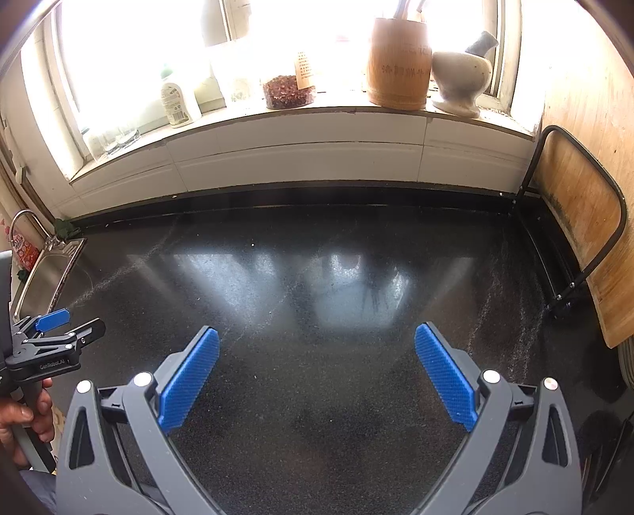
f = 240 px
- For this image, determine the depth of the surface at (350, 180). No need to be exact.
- 40 cm.
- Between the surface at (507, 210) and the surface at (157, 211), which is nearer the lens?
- The surface at (507, 210).
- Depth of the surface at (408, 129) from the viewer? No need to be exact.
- 31 cm.
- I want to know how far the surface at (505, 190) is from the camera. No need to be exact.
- 36 cm.
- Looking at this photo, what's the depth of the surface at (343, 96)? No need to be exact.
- 32 cm.
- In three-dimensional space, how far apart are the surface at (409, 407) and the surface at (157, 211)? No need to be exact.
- 60 cm.
